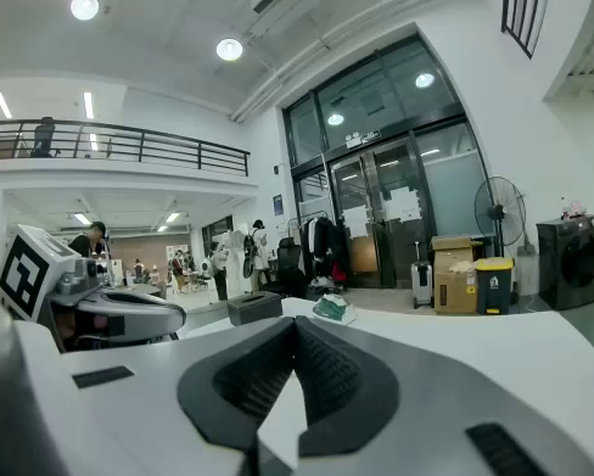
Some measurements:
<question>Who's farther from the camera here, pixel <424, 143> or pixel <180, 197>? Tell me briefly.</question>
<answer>Probably pixel <180, 197>.</answer>
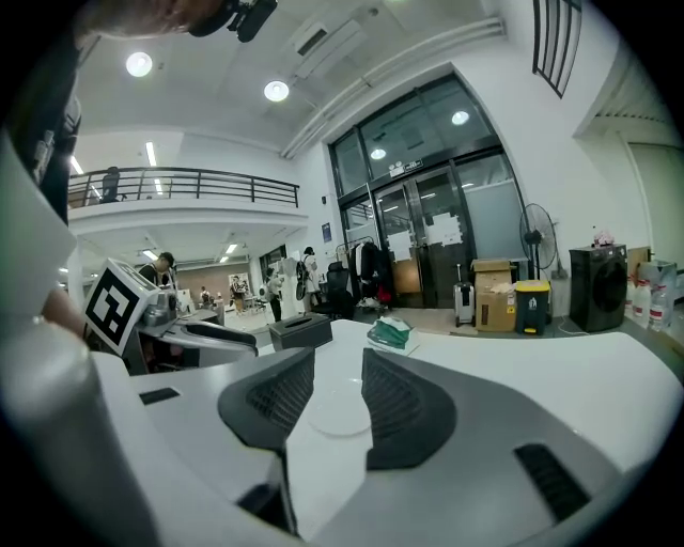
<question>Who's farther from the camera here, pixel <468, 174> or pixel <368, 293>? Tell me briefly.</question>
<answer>Probably pixel <368, 293>.</answer>
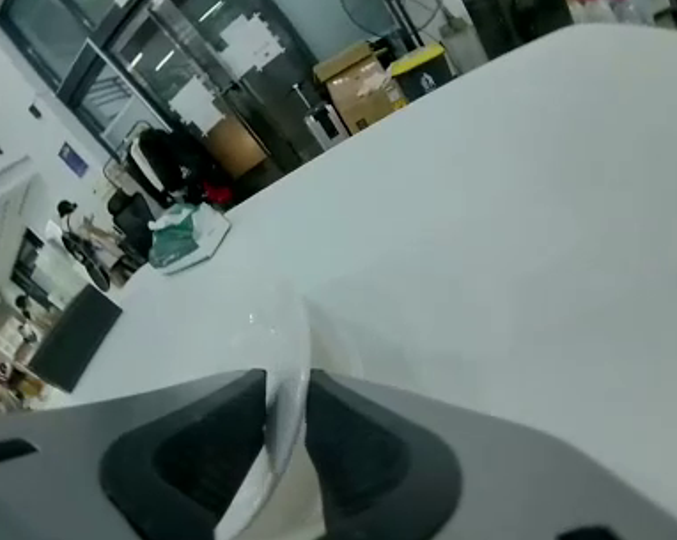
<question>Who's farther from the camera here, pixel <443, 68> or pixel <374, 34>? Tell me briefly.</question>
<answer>Probably pixel <374, 34>.</answer>
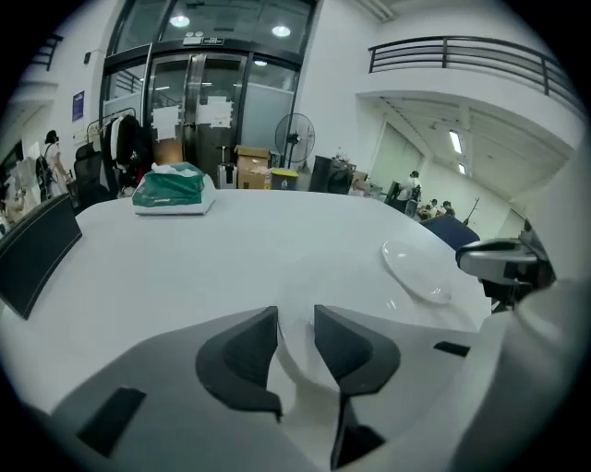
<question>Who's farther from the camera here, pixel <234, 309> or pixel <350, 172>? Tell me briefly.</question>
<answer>Probably pixel <350, 172>.</answer>
